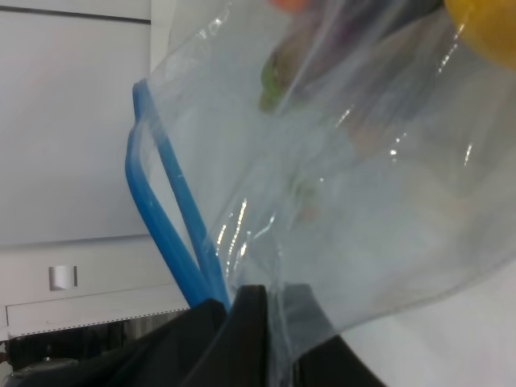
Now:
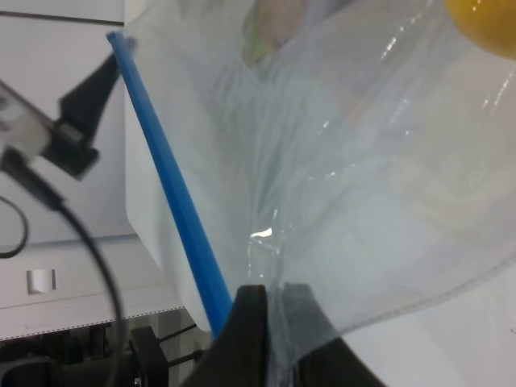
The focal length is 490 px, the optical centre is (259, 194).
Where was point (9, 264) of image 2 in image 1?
[32, 260]
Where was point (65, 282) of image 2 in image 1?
[87, 279]
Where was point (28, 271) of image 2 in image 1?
[51, 267]
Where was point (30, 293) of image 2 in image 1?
[52, 289]
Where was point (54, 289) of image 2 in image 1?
[75, 286]
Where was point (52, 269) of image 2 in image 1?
[74, 266]
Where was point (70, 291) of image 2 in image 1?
[91, 288]
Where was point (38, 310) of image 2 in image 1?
[59, 307]
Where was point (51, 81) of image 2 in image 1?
[78, 80]
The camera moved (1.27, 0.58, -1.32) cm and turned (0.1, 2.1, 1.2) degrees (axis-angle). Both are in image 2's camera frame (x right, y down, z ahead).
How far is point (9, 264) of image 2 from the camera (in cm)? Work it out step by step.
Match in image 1: (32, 260)
Lens distortion: small
Corrected for the turn = (32, 260) rotated by (-0.1, -2.1, -1.2) degrees = (11, 267)
Shift in y = 267 − 264 = 3 px, too small to triangulate
Estimated depth ≈ 133.6 cm
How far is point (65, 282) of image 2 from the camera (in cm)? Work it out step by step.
Match in image 1: (87, 279)
Lens distortion: small
Corrected for the turn = (87, 279) rotated by (-0.1, -2.1, -1.2) degrees = (68, 285)
Shift in x = 68 − 65 = 3 px, too small to triangulate
Estimated depth ≈ 142.6 cm
